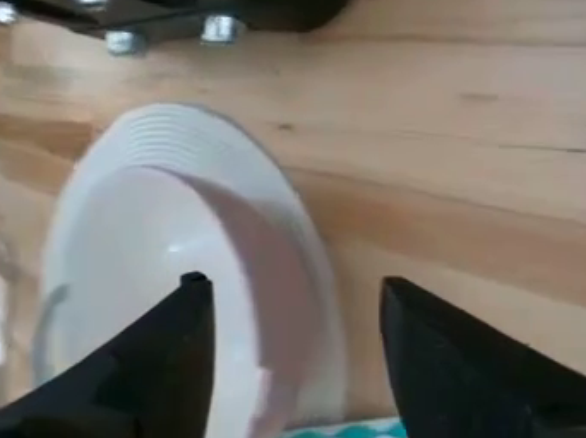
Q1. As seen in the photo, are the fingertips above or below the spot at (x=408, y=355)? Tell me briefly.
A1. The fingertips appear above the spot at (x=408, y=355) in the photo.

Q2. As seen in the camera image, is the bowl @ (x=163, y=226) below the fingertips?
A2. No.

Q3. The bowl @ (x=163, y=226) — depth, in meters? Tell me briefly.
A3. 0.37 m, roughly.

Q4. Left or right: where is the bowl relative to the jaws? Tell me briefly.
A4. Left, I think.

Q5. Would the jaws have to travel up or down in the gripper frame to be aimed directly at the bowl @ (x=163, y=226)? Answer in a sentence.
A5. It's down in the gripper's frame.

